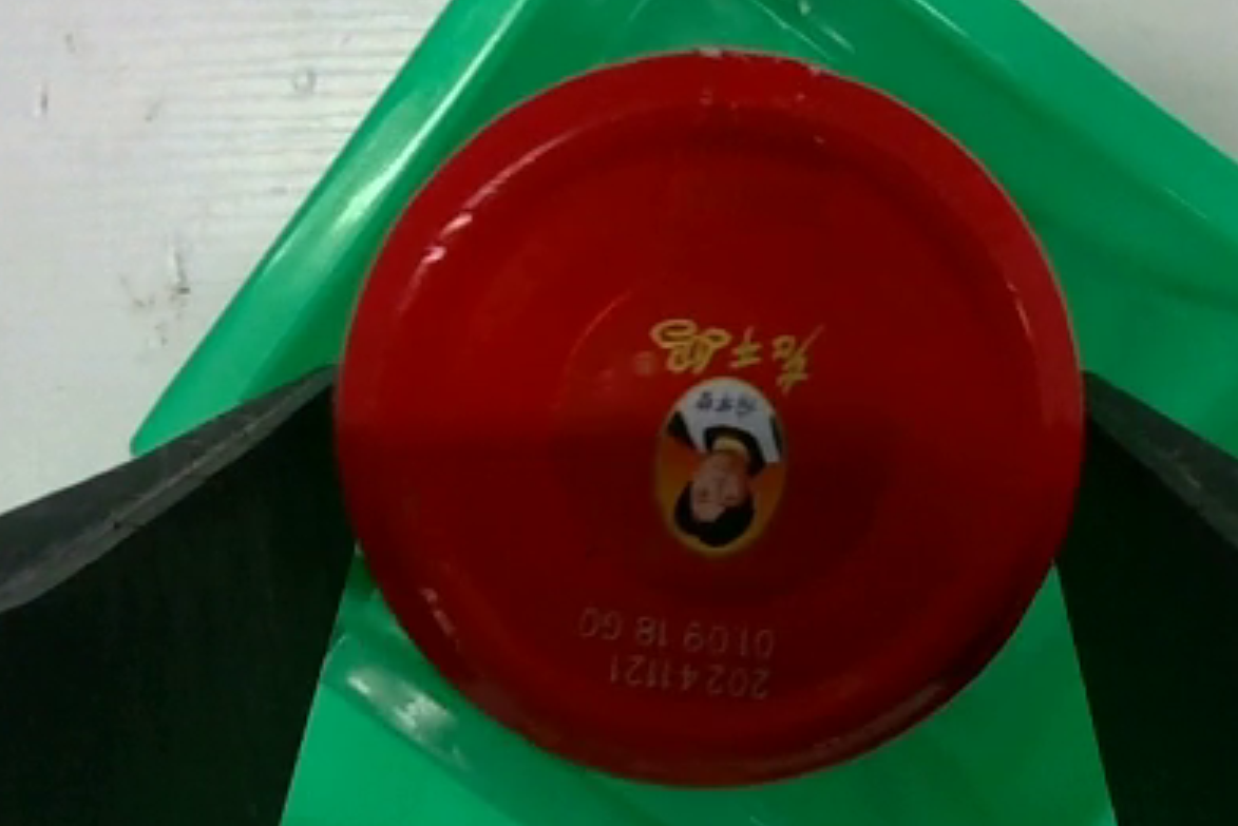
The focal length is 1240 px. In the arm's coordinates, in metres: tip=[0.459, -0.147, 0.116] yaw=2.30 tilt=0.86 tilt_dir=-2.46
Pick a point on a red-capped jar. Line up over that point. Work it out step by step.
Red-capped jar: at (710, 368)
Spot straight below the gripper: (704, 394)
Gap right in the image ~ -0.001 m
Gap up in the image ~ 0.008 m
Image right, in the arm's axes = (cos(yaw), sin(yaw)) = (cos(2.30), sin(2.30)) = (-0.666, 0.746)
Image up, in the arm's axes = (-sin(yaw), cos(yaw)) = (-0.746, -0.666)
Move = gap right * image right + gap up * image up = -0.001 * (-0.666, 0.746) + 0.008 * (-0.746, -0.666) = (-0.005, -0.006) m
New position = tip + move = (0.459, -0.147) + (-0.005, -0.006) = (0.454, -0.153) m
Length of the move = sqrt((-0.005)**2 + (-0.006)**2) = 0.008 m
Lined up before the move (within 0.02 m)? 0.008 < 0.02, so yes
